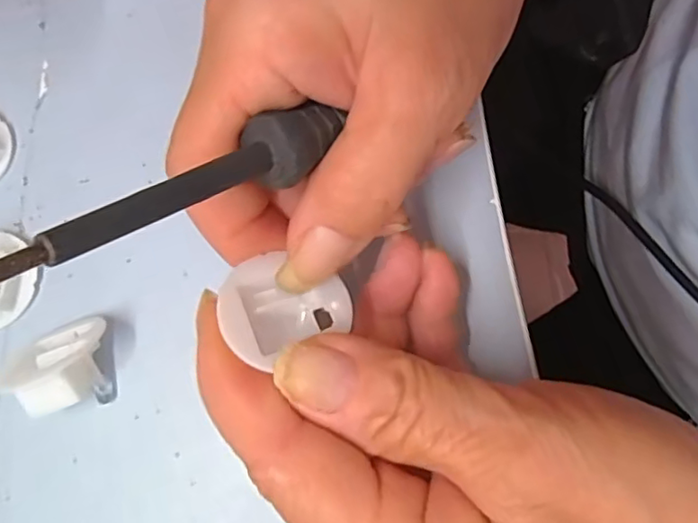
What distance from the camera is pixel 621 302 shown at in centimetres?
32.1

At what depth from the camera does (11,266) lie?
0.09 meters

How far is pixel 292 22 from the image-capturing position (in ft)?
0.40

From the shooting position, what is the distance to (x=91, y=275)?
0.21m

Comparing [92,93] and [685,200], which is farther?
[685,200]

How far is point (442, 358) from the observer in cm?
17.6

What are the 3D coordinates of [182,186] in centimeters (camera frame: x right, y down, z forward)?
(-3.3, -1.6, 11.7)

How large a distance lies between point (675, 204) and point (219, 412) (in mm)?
218

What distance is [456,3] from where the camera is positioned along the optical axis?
0.411 feet

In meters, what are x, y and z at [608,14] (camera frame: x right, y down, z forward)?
(0.083, -0.079, 0.175)

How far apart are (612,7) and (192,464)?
19.6 cm

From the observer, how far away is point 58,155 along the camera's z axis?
0.718ft

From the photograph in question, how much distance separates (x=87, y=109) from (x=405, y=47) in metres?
0.15

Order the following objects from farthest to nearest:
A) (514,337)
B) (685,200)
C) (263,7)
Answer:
(685,200) > (514,337) > (263,7)

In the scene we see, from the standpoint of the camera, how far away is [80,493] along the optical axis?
7.88 inches

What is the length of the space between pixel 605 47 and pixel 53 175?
0.20 m

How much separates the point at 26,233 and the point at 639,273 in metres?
0.28

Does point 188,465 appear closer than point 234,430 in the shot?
No

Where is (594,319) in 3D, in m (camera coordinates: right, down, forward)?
(0.172, 0.037, 0.417)

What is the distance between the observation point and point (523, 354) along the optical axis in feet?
0.62

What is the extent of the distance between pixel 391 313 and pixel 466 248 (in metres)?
0.04

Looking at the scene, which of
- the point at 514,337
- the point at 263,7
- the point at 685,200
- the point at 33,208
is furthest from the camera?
the point at 685,200

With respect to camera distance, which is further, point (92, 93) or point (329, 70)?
point (92, 93)
